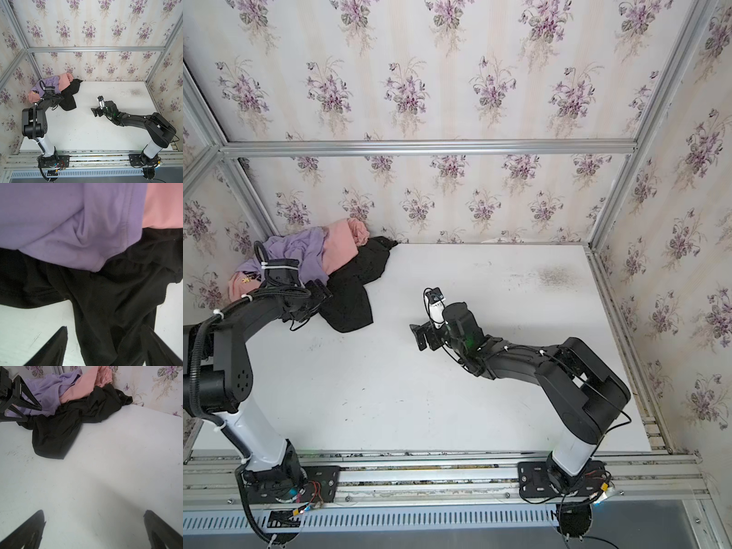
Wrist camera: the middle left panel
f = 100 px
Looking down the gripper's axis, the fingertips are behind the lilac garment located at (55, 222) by 3.5 centimetres.
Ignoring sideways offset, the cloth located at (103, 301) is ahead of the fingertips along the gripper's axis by 5.5 centimetres.
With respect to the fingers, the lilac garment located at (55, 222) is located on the left.
